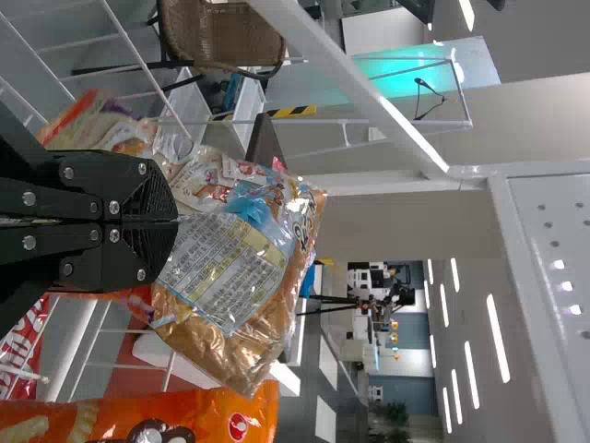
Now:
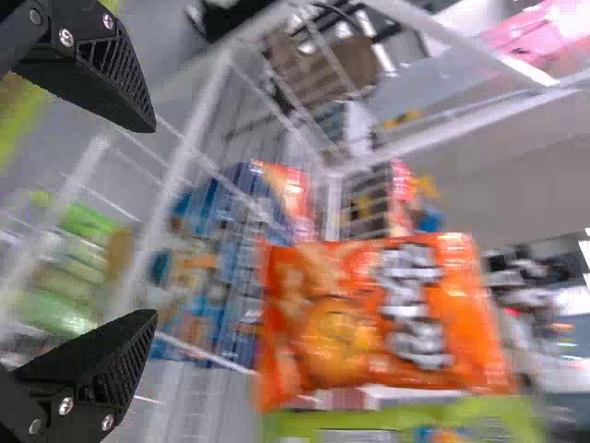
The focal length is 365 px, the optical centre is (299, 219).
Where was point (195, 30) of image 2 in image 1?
out of view
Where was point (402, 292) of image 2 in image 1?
out of view
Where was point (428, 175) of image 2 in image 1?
hidden
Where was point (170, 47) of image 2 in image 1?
out of view
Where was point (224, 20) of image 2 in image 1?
out of view
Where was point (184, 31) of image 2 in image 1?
out of view
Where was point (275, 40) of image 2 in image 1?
out of view
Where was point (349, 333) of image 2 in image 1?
out of view
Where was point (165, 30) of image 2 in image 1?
out of view
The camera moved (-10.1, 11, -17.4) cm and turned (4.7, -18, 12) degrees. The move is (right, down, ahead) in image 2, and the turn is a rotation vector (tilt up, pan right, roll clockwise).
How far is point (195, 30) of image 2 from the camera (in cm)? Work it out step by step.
Same point in image 1: out of view, so can't triangulate
Depth ~ 190.4 cm
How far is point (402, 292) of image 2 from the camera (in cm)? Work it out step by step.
Same point in image 1: out of view, so can't triangulate
Depth ~ 32.6 cm
